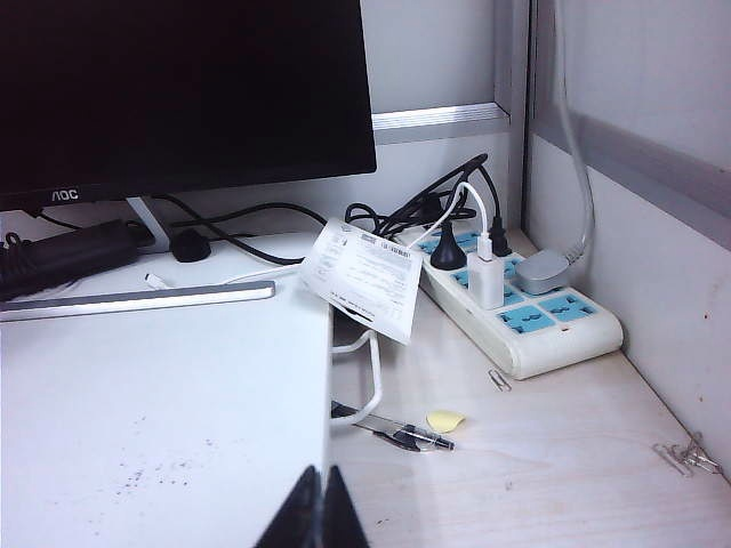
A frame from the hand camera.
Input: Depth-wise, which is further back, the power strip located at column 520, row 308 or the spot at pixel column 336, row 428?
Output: The power strip located at column 520, row 308, by depth.
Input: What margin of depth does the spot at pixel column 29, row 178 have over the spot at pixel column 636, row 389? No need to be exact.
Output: My estimate is 6 cm.
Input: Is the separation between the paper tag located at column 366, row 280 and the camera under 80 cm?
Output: yes
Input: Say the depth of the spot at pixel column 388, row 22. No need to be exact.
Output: 59 cm or so.
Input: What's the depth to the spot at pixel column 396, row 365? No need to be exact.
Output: Close to 44 cm.
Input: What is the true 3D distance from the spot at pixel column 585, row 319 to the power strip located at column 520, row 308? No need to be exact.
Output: Best guess: 5 cm.
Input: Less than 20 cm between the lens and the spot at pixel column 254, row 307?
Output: no
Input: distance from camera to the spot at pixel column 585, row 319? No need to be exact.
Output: About 41 cm.
